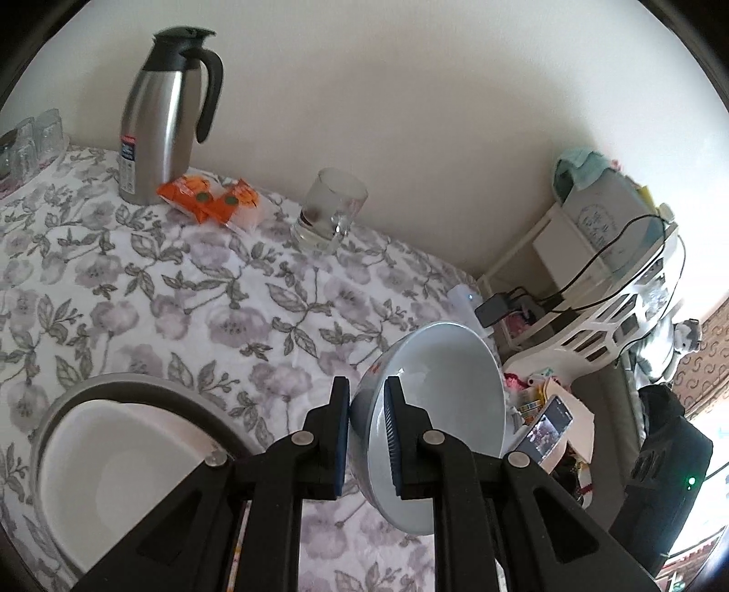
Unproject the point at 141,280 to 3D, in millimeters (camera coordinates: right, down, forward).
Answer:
(-266, -40, 256)

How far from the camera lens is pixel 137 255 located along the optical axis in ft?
0.87

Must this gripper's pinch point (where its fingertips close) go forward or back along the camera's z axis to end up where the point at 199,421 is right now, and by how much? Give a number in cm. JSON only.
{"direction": "forward", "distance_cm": 4.4}

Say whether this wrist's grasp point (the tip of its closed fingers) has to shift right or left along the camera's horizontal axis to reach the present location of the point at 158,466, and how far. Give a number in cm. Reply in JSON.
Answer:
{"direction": "left", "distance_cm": 16.5}

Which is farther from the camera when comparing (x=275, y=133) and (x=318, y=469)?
(x=275, y=133)

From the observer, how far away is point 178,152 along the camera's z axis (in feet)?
0.94

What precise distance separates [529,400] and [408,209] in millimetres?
464

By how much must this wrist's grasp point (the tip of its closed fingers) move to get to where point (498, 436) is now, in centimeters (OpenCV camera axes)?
(8.4, 4.2, 1.7)

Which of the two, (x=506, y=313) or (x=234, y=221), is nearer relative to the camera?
(x=234, y=221)

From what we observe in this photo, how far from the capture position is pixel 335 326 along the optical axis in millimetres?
358

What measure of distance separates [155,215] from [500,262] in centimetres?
72.4

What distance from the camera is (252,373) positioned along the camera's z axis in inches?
10.88

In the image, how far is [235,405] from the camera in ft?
0.82

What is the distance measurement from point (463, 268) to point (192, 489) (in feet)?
2.31

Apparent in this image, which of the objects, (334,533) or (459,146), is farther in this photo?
(459,146)

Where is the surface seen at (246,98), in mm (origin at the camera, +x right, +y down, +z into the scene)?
(-197, -362, 335)

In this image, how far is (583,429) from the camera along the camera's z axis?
0.45m

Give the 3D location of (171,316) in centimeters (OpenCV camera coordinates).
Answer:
(-21.3, 0.3, 25.9)

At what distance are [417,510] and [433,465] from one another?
0.07 metres

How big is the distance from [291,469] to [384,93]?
0.50m

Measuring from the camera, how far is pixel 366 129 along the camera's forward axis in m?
0.41

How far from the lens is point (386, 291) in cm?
45.3

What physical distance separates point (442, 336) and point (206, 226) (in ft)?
1.18

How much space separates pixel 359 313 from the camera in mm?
396

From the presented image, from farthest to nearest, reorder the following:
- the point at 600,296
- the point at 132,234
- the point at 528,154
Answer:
the point at 528,154, the point at 600,296, the point at 132,234

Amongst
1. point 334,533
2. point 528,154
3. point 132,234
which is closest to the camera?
point 334,533

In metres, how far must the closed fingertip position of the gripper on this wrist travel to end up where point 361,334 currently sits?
0.25
